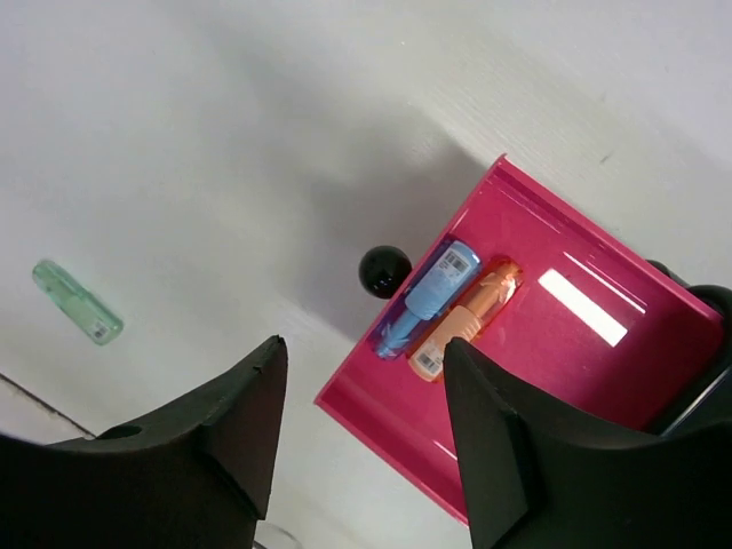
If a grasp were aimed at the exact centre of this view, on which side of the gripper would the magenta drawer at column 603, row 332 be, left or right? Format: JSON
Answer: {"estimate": "right"}
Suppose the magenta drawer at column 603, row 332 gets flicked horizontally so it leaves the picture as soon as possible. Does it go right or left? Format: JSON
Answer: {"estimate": "right"}
